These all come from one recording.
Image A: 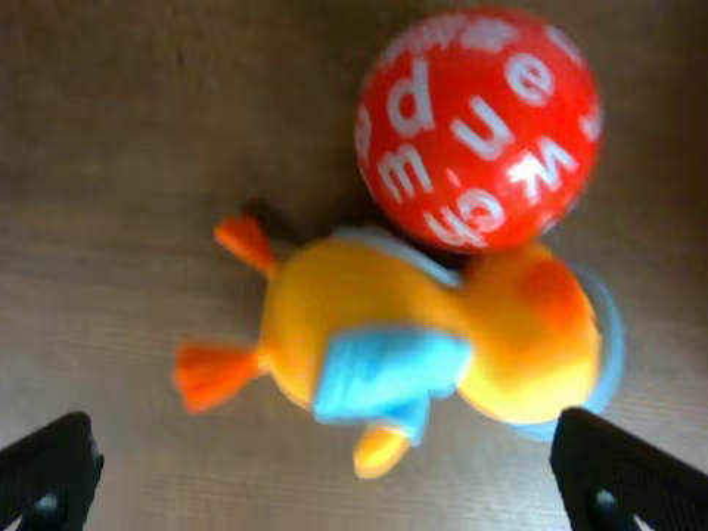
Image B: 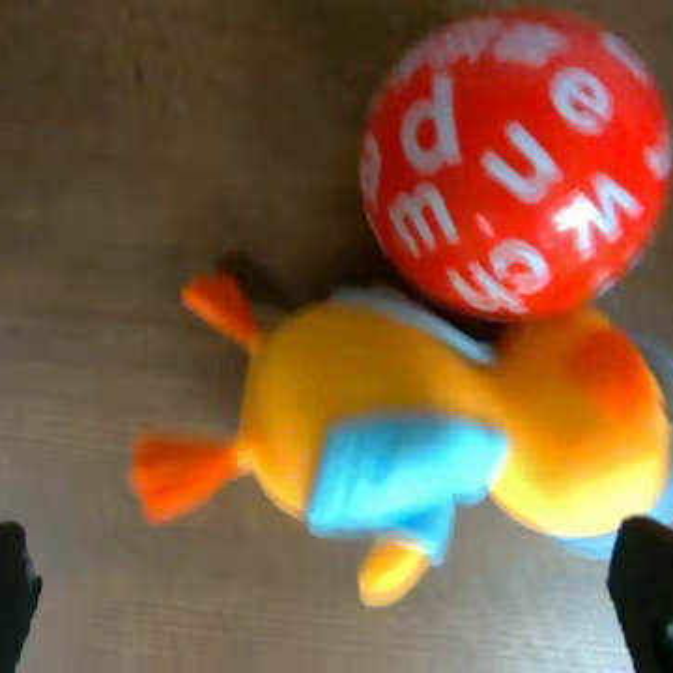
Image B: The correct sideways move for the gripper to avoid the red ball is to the left.
